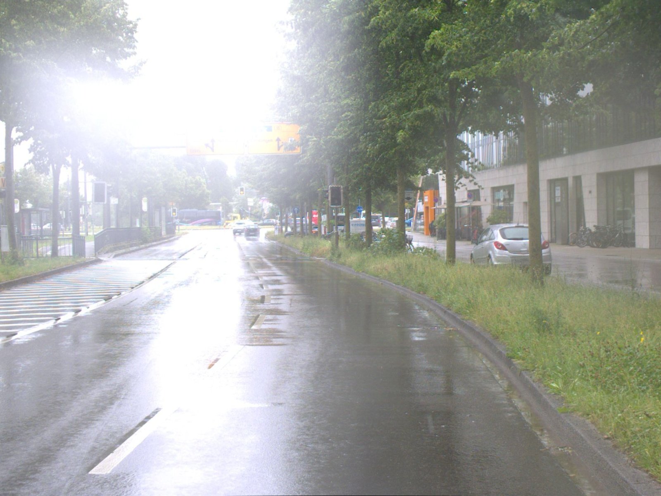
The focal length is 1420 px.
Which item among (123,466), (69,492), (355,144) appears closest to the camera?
(69,492)

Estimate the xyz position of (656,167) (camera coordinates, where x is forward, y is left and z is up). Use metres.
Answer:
(63.56, -14.68, 3.59)

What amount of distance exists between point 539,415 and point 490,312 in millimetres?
6603

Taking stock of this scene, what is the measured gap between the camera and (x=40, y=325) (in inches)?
831

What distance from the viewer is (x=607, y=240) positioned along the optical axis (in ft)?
220

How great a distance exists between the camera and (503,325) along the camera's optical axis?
18.0 m

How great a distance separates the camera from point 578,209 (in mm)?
75267

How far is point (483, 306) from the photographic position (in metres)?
20.9

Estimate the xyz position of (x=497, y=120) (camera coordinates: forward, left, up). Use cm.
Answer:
(3443, -406, 309)

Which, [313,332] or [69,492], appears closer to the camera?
[69,492]

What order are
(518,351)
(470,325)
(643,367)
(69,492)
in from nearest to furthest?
1. (69,492)
2. (643,367)
3. (518,351)
4. (470,325)

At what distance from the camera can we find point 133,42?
148 ft

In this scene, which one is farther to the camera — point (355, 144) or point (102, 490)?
point (355, 144)

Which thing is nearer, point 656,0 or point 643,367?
point 643,367

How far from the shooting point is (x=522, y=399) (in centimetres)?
1448

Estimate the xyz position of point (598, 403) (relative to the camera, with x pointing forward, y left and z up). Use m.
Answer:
(10.43, -1.98, -1.14)

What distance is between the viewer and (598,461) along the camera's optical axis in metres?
8.96

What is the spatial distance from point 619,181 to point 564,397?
60.7m

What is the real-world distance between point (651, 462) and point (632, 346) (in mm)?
5346

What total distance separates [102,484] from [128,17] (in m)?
38.1

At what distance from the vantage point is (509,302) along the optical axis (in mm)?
20784

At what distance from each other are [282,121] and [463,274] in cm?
5080

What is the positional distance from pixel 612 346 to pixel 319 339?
65.7 m
